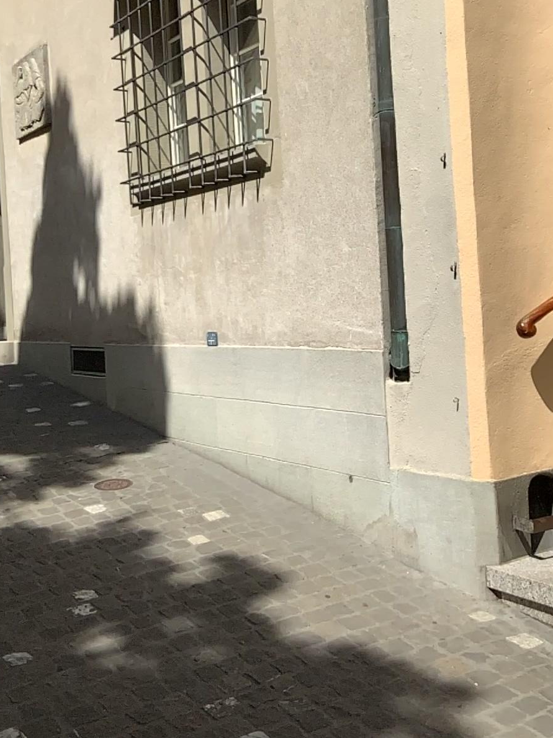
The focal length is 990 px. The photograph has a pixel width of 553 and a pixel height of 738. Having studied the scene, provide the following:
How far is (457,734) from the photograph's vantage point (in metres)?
2.79

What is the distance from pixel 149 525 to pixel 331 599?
111 cm

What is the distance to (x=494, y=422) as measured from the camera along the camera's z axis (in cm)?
371

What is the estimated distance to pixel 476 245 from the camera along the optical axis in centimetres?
363

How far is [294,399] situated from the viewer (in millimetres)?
4627

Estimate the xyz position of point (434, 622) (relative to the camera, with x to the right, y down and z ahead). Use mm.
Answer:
(543, 868, 3460)

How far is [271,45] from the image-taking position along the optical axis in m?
4.60

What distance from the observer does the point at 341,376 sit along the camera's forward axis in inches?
169

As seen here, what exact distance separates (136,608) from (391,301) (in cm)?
150

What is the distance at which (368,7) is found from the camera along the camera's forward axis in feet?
12.9

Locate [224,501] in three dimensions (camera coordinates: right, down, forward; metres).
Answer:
(-0.24, 0.62, 4.79)

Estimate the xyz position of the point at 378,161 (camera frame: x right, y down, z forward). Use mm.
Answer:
(410, -837, 3956)

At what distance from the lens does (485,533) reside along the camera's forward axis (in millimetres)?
3725

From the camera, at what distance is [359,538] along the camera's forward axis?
425 centimetres
